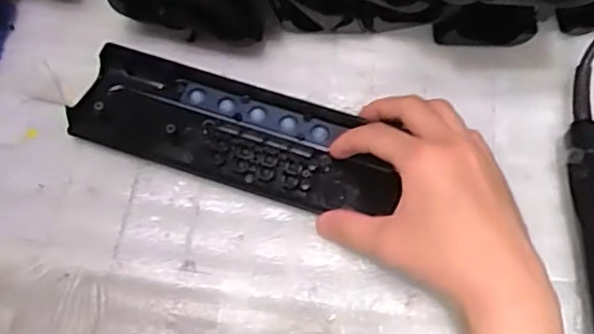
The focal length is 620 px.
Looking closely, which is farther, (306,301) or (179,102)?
(179,102)

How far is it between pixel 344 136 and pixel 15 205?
8.33 inches

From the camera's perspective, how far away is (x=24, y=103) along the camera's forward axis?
16.48 inches

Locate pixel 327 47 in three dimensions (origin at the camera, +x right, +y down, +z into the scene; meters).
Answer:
(0.022, -0.086, 0.445)

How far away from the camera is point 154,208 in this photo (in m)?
0.391

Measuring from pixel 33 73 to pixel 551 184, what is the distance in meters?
0.353

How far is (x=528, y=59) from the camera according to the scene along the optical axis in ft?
1.441

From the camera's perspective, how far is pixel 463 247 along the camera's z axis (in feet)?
1.034

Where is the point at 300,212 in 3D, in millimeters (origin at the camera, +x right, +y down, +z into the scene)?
(2, 28, 387)

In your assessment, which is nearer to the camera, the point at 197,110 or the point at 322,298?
the point at 322,298

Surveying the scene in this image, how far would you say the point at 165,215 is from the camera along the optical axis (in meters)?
0.389

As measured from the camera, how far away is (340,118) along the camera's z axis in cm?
40.4

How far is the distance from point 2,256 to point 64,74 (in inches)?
5.20

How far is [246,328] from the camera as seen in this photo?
14.12 inches

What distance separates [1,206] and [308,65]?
0.727 ft

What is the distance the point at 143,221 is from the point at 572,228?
0.880 ft

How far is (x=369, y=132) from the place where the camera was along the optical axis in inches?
14.43

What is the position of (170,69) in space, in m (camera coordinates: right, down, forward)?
(-0.085, -0.065, 0.417)

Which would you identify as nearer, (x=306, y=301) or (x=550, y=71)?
(x=306, y=301)

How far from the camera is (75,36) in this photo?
17.55 inches
